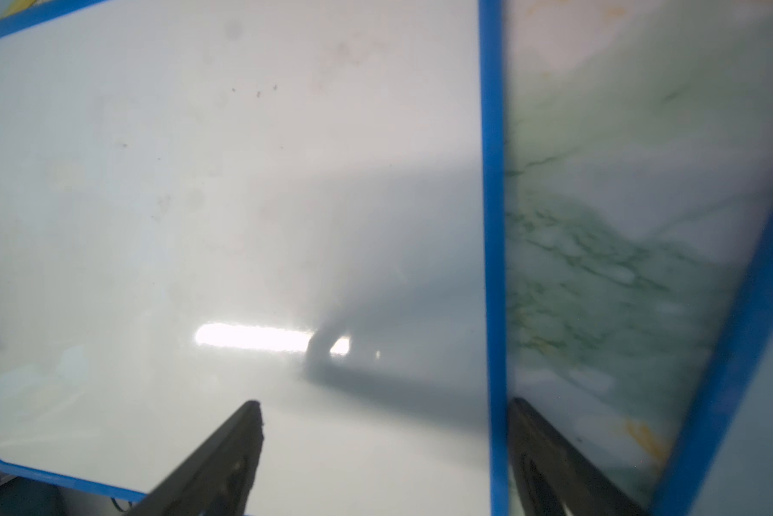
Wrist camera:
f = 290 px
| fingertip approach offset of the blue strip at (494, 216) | 2.3 cm |
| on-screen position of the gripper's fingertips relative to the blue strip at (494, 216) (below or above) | below |
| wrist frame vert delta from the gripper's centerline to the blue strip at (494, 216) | up by 5.7 cm |
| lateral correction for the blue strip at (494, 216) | right |
